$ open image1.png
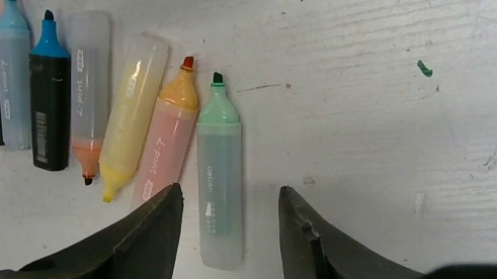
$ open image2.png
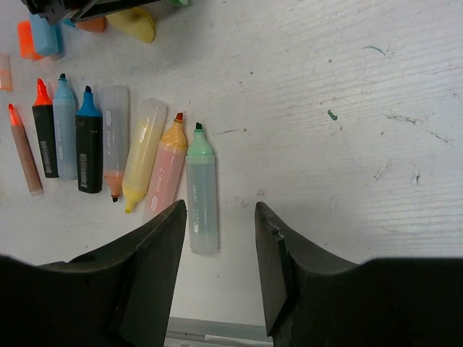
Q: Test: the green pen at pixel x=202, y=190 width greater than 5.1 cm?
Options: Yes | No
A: No
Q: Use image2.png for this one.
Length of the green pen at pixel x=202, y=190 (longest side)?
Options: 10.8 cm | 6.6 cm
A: 10.8 cm
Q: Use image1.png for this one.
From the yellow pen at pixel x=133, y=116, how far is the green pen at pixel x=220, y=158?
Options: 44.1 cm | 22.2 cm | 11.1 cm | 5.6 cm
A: 5.6 cm
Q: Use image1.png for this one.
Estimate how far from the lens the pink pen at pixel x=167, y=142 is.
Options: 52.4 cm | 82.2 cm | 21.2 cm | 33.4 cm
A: 21.2 cm
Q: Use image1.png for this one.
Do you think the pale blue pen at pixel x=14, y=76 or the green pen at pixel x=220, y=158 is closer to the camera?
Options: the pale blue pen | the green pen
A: the green pen
